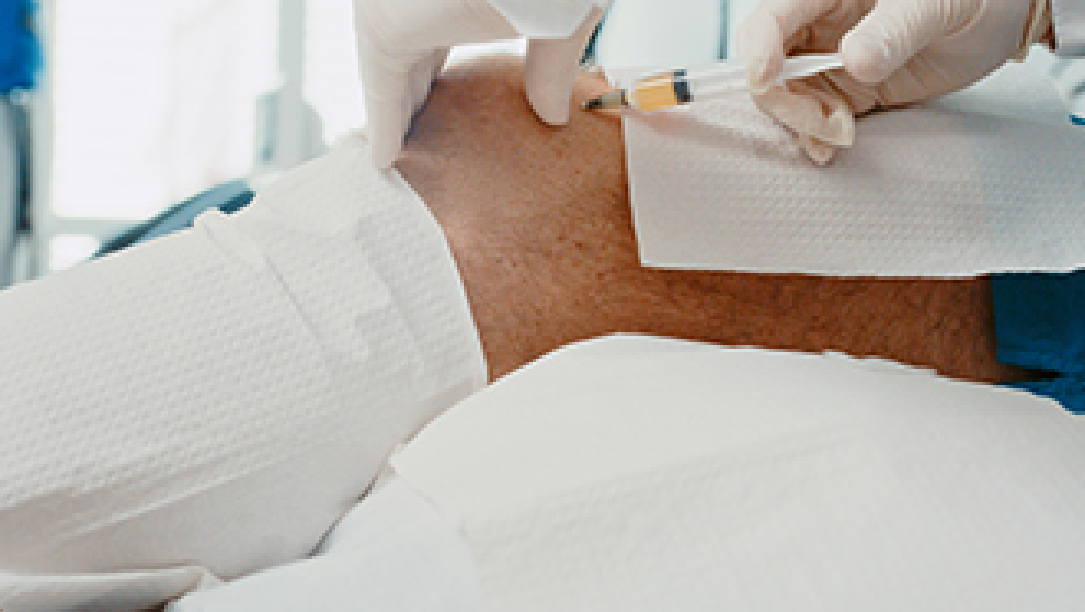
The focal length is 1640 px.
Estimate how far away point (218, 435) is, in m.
0.581
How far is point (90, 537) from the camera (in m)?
0.568
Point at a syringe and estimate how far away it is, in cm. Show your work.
Position in the image: (705, 83)
Edges: (583, 103), (840, 60)
Span in the image = sqrt((840 - 583)^2 + (103 - 60)^2) = 261 px
True span ≈ 10.5 cm
Depth = focal length * true span / span in the image = 1640 * 10.5 / 261 = 66.0 cm
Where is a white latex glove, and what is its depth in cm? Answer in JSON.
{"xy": [895, 18], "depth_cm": 66.5}
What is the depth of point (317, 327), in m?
0.602
